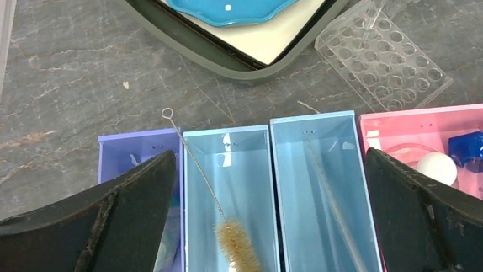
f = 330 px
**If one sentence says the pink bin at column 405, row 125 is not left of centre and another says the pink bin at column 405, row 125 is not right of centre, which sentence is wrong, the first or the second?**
the second

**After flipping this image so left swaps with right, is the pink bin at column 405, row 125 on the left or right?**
left

